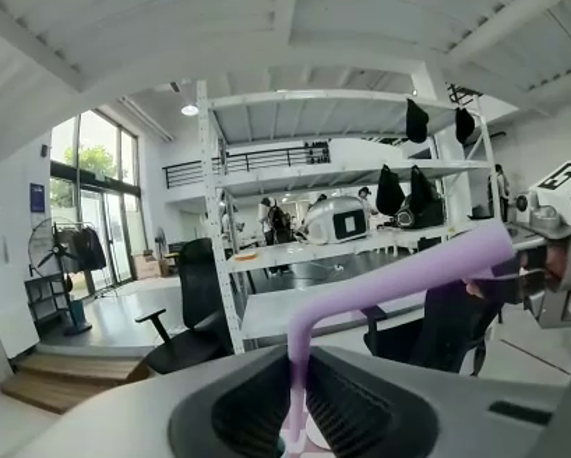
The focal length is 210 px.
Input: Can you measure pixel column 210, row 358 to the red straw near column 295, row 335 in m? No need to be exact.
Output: not found
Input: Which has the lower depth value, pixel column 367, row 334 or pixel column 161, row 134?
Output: pixel column 367, row 334
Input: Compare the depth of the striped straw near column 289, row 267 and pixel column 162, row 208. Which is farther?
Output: not found
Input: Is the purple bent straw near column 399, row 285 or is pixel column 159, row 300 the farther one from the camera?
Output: pixel column 159, row 300
